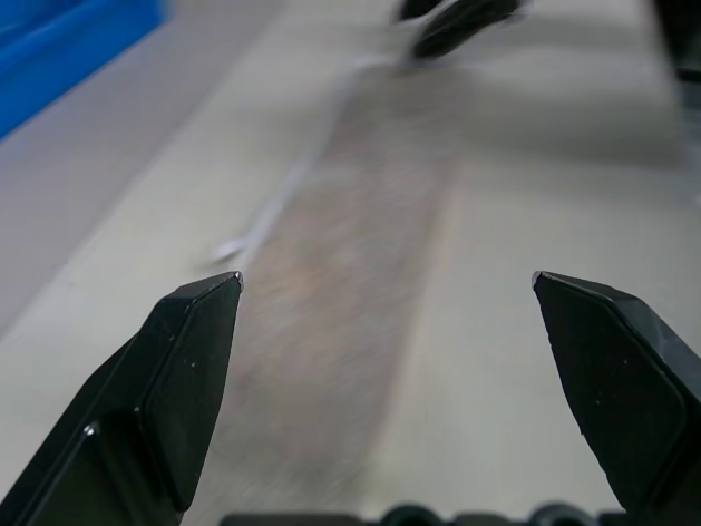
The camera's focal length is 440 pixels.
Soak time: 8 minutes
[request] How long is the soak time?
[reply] 8 minutes
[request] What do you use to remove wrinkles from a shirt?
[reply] An iron
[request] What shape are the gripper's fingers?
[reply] They are angular wedges that narrow toward their tips.
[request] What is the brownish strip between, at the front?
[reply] The two black gripper fingers
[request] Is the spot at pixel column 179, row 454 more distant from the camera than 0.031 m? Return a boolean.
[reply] true
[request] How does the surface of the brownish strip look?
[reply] It looks mottled, with uneven brown and grey patches.
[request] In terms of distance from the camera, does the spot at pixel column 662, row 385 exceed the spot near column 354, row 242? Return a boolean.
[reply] false
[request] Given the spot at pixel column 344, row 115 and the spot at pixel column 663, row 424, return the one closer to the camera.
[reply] the spot at pixel column 663, row 424
